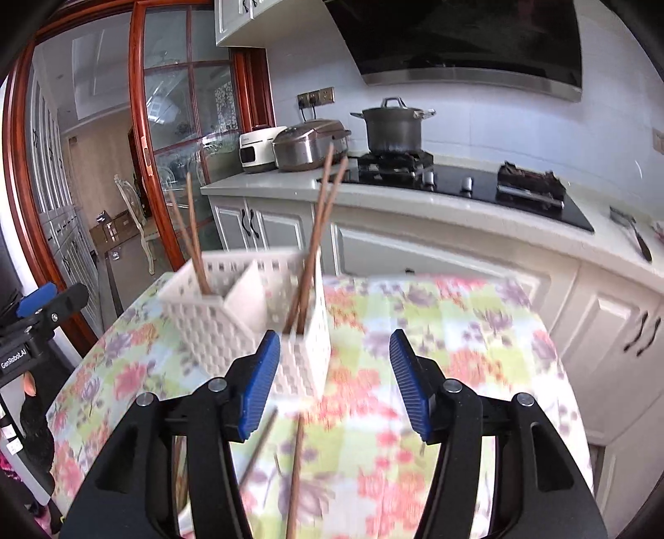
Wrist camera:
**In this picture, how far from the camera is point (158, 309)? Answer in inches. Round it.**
17 in

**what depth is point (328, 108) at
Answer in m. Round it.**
1.15 m

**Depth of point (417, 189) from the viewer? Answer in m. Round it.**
0.60 m

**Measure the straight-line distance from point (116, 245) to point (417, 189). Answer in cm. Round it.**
501 cm

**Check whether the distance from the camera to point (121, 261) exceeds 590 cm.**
No

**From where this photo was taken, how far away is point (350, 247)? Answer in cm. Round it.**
76 cm

